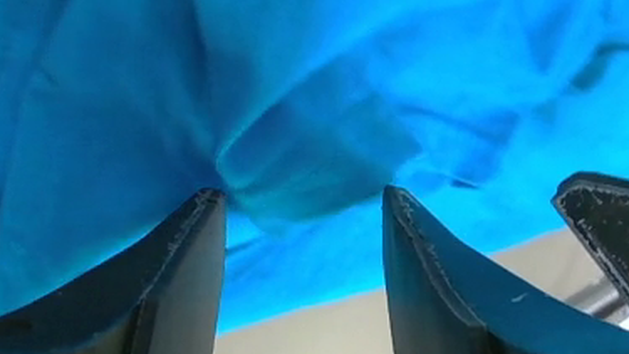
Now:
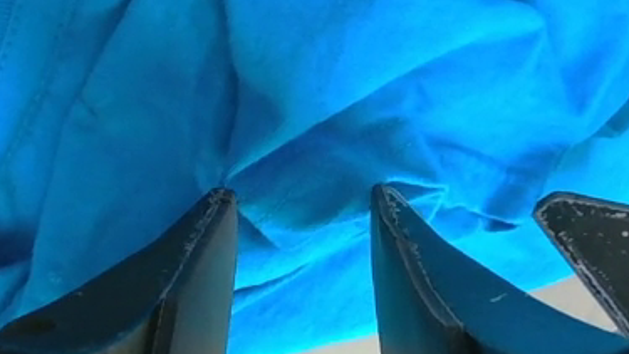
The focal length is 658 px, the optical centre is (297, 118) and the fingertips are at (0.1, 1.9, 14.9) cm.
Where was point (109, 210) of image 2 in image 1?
[76, 178]
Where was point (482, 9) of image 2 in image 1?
out of view
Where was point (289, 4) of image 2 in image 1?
out of view
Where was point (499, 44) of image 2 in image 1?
[464, 3]
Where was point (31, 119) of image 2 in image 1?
out of view
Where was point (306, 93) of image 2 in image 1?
[273, 55]
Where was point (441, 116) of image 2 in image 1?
[409, 79]
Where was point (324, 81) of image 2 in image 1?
[291, 43]
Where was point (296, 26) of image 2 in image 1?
out of view
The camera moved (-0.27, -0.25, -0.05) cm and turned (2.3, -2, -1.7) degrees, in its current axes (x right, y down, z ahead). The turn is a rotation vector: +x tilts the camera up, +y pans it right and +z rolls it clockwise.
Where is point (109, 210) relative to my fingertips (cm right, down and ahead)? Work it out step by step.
Match in image 1: (76, 178)
Lens distortion: small
Corrected for the turn = (76, 178) rotated by (-2.3, 2, 1.7) degrees = (98, 198)
Shift in y = 198 - 210 = -12 px
Pixels from centre = 198 - 118 = 80 px
Depth = (focal length * move down - pixels from centre * move ahead) / shift = (658 * (-0.25) - 80 * (-0.05)) / (-12) = (-164.5 - (-4)) / (-12) = -160.5 / (-12) = 13.4 cm
Right of the camera = (x - centre x) * depth / focal length = (109 - 297) * 13.4 / 658 = -3.8 cm
Down from the camera = (y - centre y) * depth / focal length = (210 - 118) * 13.4 / 658 = 1.9 cm
Offset = (right, down, depth) - fingertips = (-3.8, 1.9, 13.4) - (0.1, 1.9, 14.9) = (-3.9, 0.0, -1.5) cm
Between the fingers? maybe
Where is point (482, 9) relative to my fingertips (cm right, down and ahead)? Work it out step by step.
Match in image 1: out of view, so can't triangulate
Depth by eye ≈ 15.4 cm
Right of the camera = (x - centre x) * depth / focal length = (482 - 297) * 15.4 / 658 = 4.3 cm
Down from the camera = (y - centre y) * depth / focal length = (9 - 118) * 15.4 / 658 = -2.6 cm
Offset = (right, down, depth) - fingertips = (4.3, -2.6, 15.4) - (0.1, 1.9, 14.9) = (4.2, -4.5, 0.5) cm
Between the fingers? no
